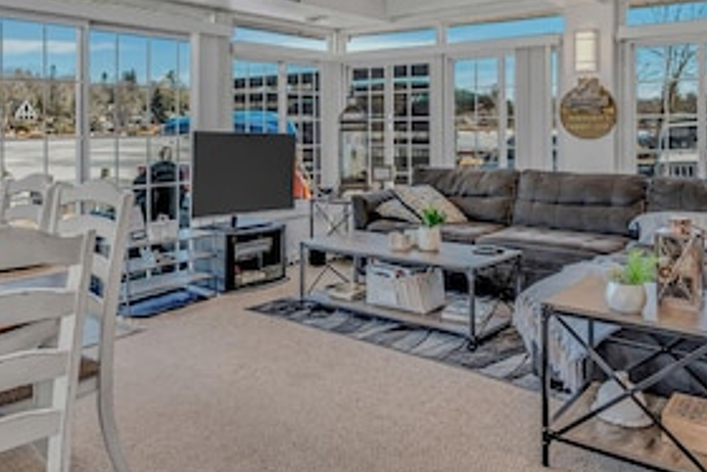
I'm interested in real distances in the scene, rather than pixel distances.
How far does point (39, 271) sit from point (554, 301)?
183cm

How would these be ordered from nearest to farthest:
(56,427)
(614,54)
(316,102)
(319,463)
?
(56,427), (319,463), (614,54), (316,102)

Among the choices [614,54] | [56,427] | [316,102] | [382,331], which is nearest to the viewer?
[56,427]

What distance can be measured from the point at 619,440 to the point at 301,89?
493cm

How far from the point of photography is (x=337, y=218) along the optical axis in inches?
264

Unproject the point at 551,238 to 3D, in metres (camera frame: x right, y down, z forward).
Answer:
(1.35, -0.02, 5.33)

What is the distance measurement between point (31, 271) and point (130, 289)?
119 inches

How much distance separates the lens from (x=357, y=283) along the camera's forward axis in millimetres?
4994

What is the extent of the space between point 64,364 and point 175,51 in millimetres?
4325

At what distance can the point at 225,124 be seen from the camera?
585 cm

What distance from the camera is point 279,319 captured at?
472 cm

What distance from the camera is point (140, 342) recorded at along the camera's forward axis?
164 inches

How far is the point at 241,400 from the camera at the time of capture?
134 inches

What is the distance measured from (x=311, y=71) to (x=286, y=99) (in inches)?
19.4

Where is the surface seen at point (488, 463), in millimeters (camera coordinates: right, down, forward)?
(472, 811, 2933)

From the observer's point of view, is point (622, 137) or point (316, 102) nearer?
point (622, 137)

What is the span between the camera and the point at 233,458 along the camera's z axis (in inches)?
112

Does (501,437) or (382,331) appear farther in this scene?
(382,331)

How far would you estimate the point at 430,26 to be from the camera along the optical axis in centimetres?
681

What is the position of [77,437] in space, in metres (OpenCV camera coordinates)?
(-1.12, 0.79, 2.91)

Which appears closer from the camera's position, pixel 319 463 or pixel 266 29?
pixel 319 463

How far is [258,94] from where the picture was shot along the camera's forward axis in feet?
22.0

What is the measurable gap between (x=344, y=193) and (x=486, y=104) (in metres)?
1.53
